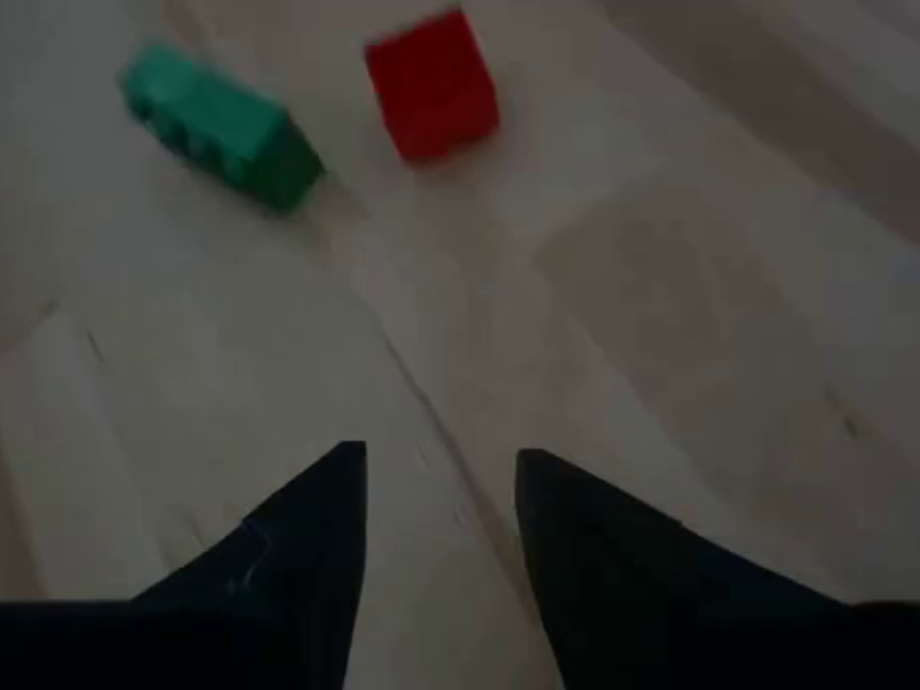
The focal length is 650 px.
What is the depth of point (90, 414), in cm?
21.3
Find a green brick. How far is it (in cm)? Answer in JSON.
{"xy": [216, 123], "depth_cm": 18.8}
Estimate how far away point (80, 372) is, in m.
0.219
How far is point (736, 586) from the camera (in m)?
0.060
